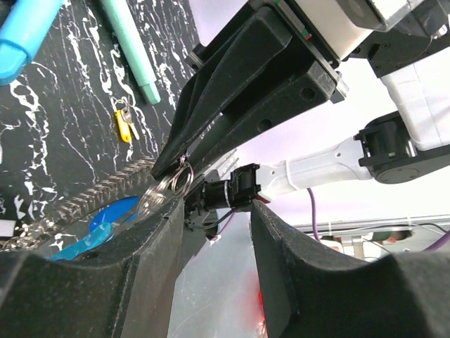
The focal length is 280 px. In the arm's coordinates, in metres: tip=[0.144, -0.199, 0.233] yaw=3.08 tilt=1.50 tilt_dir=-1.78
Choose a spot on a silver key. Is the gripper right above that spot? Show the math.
Silver key: pixel (125, 113)
Going straight down, the gripper lands at: (126, 219)
Error right in the picture ≈ 0.110 m
Error up in the picture ≈ 0.230 m
Picture right, in the arm's axes = (cos(yaw), sin(yaw)) = (cos(3.08), sin(3.08)) = (-0.998, 0.062)
Picture up, in the arm's axes = (-sin(yaw), cos(yaw)) = (-0.062, -0.998)
Move = error right × picture right + error up × picture up = 0.110 × (-0.998, 0.062) + 0.230 × (-0.062, -0.998) = (-0.124, -0.223) m
New position = tip + move = (0.144, -0.199) + (-0.124, -0.223) = (0.020, -0.422) m
Length of the move = √((-0.124)² + (-0.223)²) = 0.255 m
Lined up (within 0.02 m)? 0.255 ≥ 0.02, so no
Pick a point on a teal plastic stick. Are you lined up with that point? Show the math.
Teal plastic stick: pixel (130, 46)
Going straight down, the gripper lands at: (126, 219)
Error right in the picture ≈ 0.064 m
Error up in the picture ≈ 0.321 m
Picture right, in the arm's axes = (cos(yaw), sin(yaw)) = (cos(3.08), sin(3.08)) = (-0.998, 0.062)
Picture up, in the arm's axes = (-sin(yaw), cos(yaw)) = (-0.062, -0.998)
Move = error right × picture right + error up × picture up = 0.064 × (-0.998, 0.062) + 0.321 × (-0.062, -0.998) = (-0.084, -0.316) m
New position = tip + move = (0.144, -0.199) + (-0.084, -0.316) = (0.060, -0.515) m
Length of the move = √((-0.084)² + (-0.316)²) = 0.327 m
Lined up (within 0.02 m)? 0.327 ≥ 0.02, so no
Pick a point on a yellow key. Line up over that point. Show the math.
Yellow key: pixel (124, 128)
Going straight down, the gripper lands at: (126, 219)
Error right in the picture ≈ 0.112 m
Error up in the picture ≈ 0.201 m
Picture right, in the arm's axes = (cos(yaw), sin(yaw)) = (cos(3.08), sin(3.08)) = (-0.998, 0.062)
Picture up, in the arm's axes = (-sin(yaw), cos(yaw)) = (-0.062, -0.998)
Move = error right × picture right + error up × picture up = 0.112 × (-0.998, 0.062) + 0.201 × (-0.062, -0.998) = (-0.124, -0.194) m
New position = tip + move = (0.144, -0.199) + (-0.124, -0.194) = (0.020, -0.393) m
Length of the move = √((-0.124)² + (-0.194)²) = 0.230 m
Lined up before the move (within 0.02 m)? 0.230 ≥ 0.02, so no
